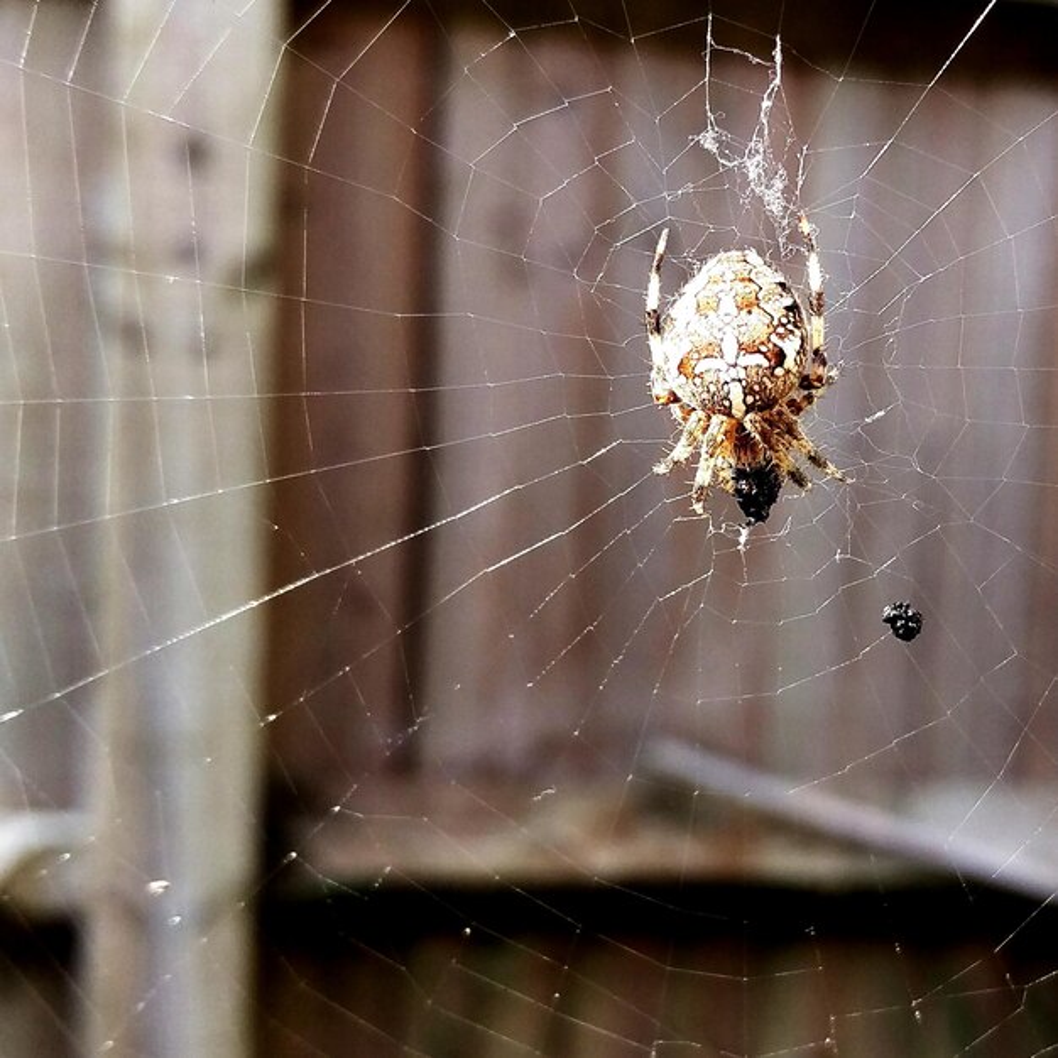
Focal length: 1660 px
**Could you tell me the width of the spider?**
0.013 m.

